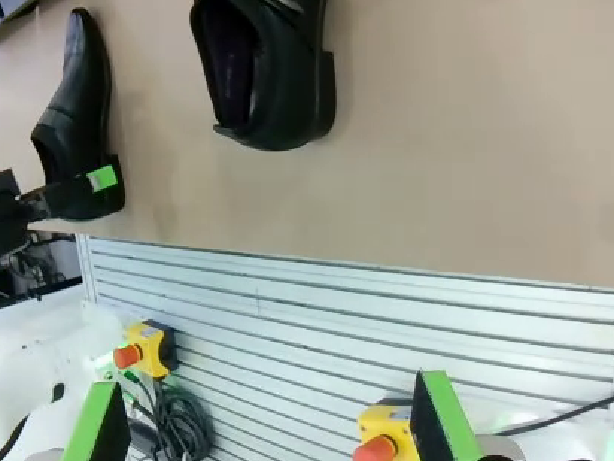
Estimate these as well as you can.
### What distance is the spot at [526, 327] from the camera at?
approx. 51.5 cm

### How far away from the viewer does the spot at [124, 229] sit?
approx. 68.3 cm

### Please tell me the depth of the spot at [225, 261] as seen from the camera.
approx. 77.9 cm

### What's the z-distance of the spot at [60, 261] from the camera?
approx. 286.0 cm

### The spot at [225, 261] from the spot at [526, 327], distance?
approx. 43.6 cm

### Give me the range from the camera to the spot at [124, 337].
approx. 96.9 cm

